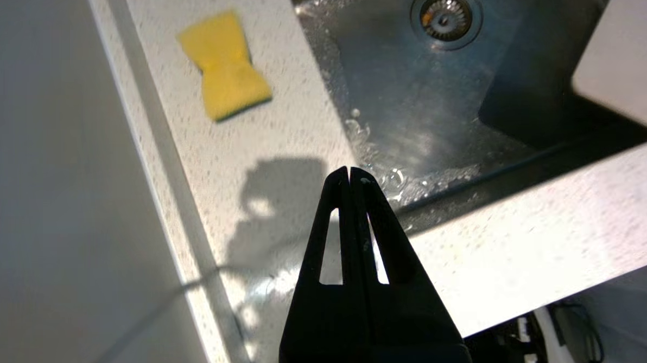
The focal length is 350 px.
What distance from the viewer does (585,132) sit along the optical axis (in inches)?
20.14

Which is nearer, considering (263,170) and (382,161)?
(263,170)

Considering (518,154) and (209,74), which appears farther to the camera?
(518,154)

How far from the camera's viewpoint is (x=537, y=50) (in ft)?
1.724

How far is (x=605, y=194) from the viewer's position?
1.026 ft

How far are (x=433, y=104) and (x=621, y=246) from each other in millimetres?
290

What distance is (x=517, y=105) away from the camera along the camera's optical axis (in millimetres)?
517

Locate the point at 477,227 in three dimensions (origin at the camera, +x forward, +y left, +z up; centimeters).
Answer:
(31.2, -13.8, -4.1)

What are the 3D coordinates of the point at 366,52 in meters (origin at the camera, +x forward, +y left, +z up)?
(0.529, -0.064, 0.192)

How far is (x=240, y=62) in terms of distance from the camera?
320 millimetres

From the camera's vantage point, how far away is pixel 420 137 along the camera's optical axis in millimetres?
510

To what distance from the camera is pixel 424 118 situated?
0.515 metres

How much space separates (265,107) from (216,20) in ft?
0.302

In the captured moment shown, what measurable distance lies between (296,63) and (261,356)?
270mm

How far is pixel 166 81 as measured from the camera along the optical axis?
0.342 metres

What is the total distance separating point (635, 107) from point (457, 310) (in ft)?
0.746
